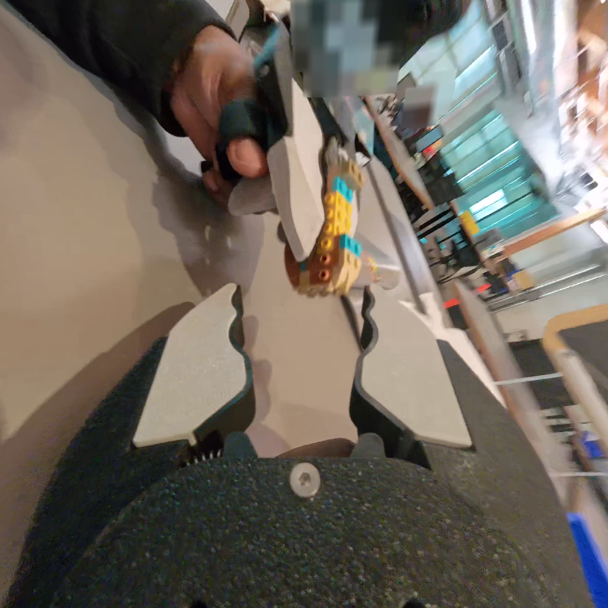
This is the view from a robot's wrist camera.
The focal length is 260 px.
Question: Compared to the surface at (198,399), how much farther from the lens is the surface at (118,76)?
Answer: Around 12.4 cm deeper.

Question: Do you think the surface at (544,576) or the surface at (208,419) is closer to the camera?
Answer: the surface at (544,576)

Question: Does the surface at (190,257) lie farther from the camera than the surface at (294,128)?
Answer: yes

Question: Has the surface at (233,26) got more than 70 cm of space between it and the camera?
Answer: no

